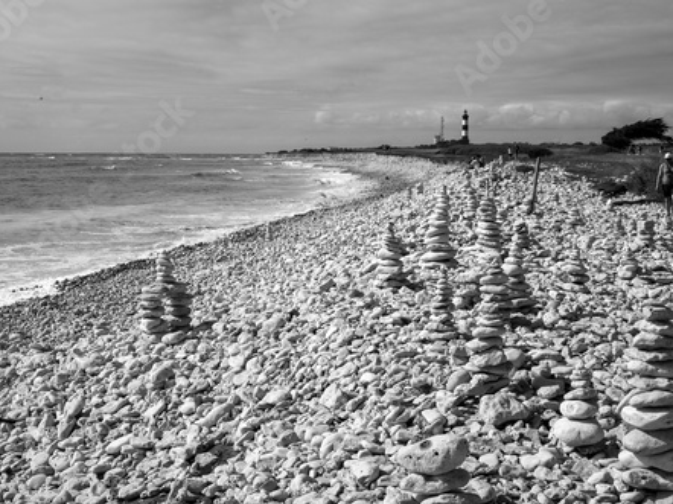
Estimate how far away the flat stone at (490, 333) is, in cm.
643.0
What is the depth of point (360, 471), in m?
5.129
